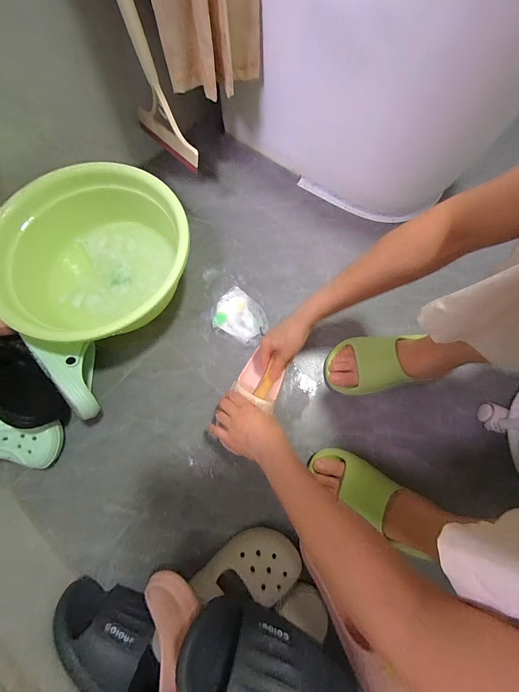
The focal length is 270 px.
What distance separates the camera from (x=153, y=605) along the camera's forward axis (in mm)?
387

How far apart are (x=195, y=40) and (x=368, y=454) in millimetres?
806

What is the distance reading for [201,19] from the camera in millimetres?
442

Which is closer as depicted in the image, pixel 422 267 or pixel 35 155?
pixel 422 267

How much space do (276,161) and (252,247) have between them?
0.893 ft

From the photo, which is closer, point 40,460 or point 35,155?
point 40,460

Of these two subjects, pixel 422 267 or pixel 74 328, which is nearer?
pixel 422 267

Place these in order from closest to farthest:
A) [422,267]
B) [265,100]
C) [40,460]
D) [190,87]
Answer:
[422,267] → [40,460] → [190,87] → [265,100]

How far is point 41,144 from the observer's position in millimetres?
543

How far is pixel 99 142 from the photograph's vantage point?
2.045ft

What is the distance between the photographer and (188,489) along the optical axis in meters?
0.497

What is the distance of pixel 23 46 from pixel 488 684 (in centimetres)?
92.5

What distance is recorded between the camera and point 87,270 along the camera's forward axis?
597 mm

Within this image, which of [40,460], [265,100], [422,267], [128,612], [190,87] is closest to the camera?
[422,267]

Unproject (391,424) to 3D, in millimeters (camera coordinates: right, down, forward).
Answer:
(257, 152, 525)

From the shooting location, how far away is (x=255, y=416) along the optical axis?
1.436 feet

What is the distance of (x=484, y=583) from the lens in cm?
17.7

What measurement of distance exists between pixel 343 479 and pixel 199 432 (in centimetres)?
27.7

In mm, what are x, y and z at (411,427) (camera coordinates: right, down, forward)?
(297, 159, 526)

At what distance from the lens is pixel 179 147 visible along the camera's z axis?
563 millimetres

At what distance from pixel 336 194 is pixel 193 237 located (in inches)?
14.63

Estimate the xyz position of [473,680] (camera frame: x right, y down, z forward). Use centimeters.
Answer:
(12.0, 18.7, 15.1)

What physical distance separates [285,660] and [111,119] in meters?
1.001
